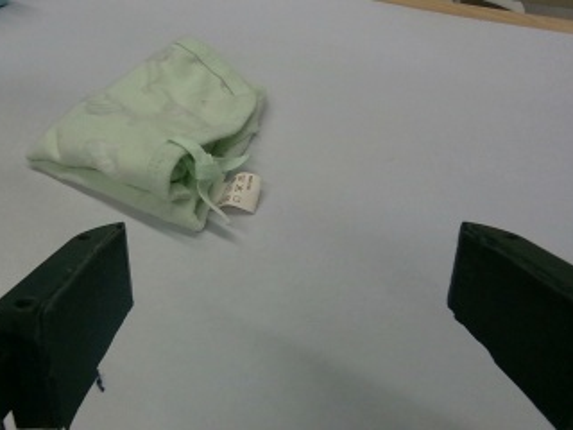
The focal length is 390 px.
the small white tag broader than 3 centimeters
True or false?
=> false
